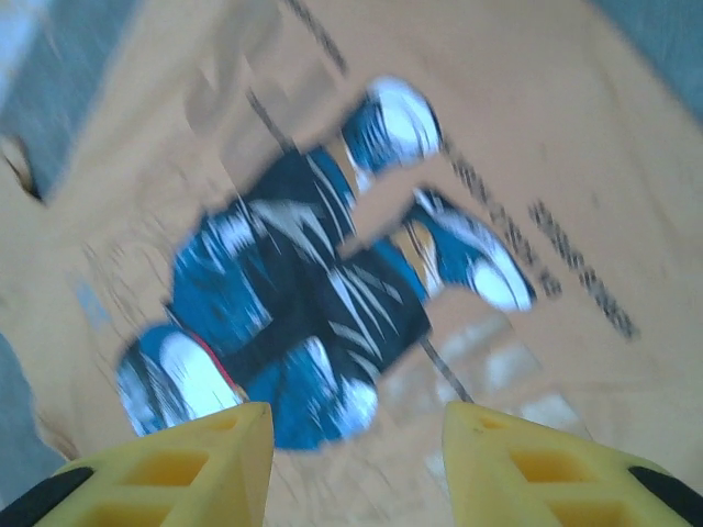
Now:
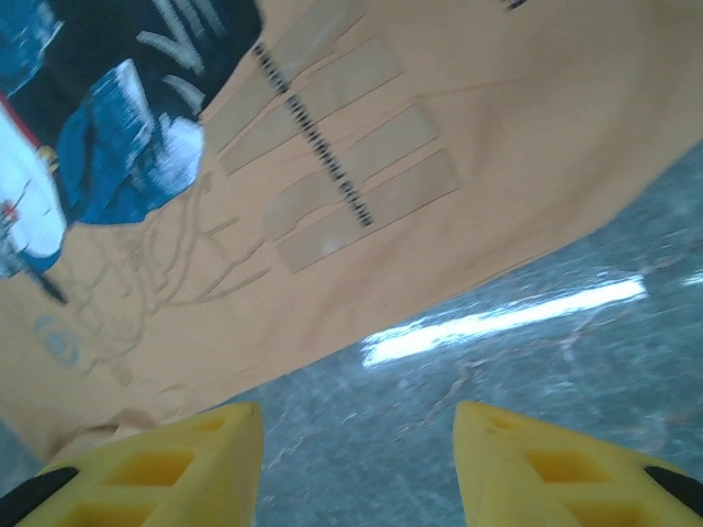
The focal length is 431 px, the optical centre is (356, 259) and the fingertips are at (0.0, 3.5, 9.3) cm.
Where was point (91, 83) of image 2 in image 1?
[286, 350]
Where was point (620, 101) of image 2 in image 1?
out of view
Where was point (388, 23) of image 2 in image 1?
[530, 337]
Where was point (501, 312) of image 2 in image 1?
out of view
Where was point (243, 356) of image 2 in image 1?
out of view
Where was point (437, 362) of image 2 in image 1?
out of view
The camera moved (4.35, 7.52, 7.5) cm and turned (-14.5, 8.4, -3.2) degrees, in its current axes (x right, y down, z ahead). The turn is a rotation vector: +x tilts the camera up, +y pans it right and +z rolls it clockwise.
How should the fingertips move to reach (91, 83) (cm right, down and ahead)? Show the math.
Match in image 1: (286, 350)
Lens distortion: small
With the camera's turn undone = (286, 350) rotated by (14.5, -8.4, 3.2) degrees = (219, 235)
Parallax in y = 235 - 83 = 152 px
Pixels from centre = 235 - 259 = -24 px
Depth = (focal length × move down - pixels from centre × move ahead) / parallax = (431 × 7.52 - (-24) × 7.5) / 152 = (3241.12 - (-180)) / 152 = 3421.12 / 152 = 22.5 cm
Right of the camera ≈ -14.0 cm
Down from the camera ≈ -9.3 cm
Offset = (right, down, depth) - fingertips = (-14.0, -9.3, 22.5) - (0.0, 3.5, 9.3) = (-14.0, -12.8, 13.2) cm
Between the fingers? no
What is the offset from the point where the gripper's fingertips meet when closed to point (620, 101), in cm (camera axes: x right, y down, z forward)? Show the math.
Match in image 1: out of view, so can't triangulate
Depth ≈ 14.3 cm
Right of the camera ≈ 8.9 cm
Down from the camera ≈ -5.3 cm
Offset = (right, down, depth) - fingertips = (8.9, -5.3, 14.3) - (0.0, 3.5, 9.3) = (8.9, -8.8, 5.0) cm
Between the fingers? no
